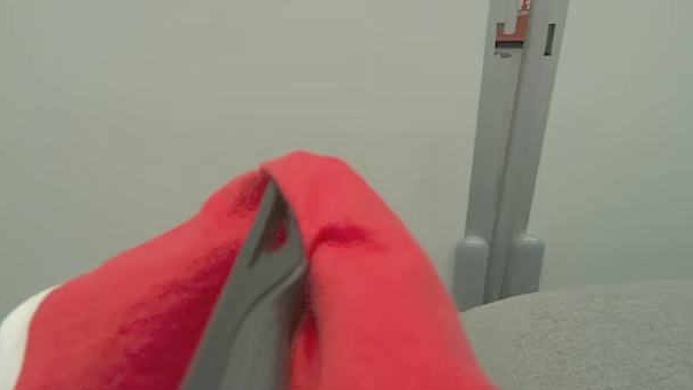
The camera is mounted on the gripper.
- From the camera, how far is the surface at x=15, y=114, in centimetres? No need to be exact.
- 61 centimetres
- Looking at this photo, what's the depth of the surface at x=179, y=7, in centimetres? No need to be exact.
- 57 centimetres
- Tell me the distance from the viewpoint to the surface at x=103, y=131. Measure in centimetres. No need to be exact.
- 63 centimetres
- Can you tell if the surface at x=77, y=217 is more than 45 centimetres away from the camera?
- Yep
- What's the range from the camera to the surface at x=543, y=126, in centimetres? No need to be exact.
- 67 centimetres
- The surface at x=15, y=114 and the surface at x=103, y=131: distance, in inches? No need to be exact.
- 4 inches
